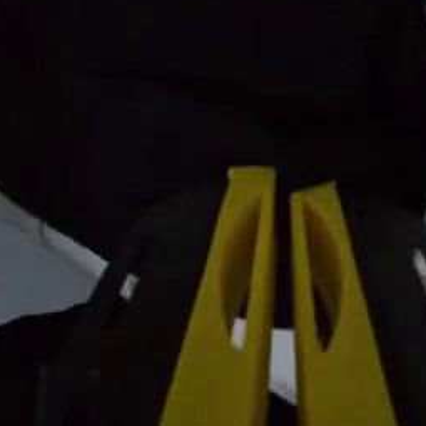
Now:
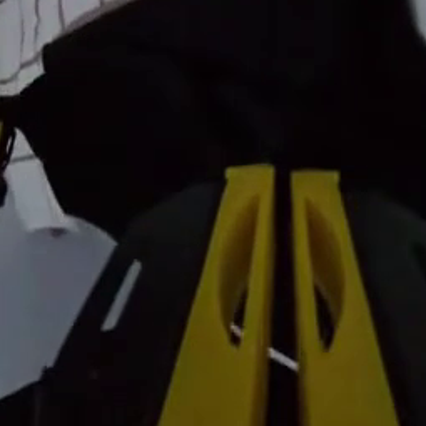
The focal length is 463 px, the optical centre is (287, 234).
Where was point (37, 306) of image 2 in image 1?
out of view
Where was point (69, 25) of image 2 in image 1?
out of view
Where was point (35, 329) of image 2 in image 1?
out of view
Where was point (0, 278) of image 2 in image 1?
out of view
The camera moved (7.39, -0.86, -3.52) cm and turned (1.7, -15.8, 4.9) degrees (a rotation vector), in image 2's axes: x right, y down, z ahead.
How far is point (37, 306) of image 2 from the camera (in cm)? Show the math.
Same point in image 1: out of view, so can't triangulate
Depth ≈ 172.4 cm
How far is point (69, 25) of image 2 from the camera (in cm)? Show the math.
Same point in image 1: out of view, so can't triangulate
Depth ≈ 86.4 cm
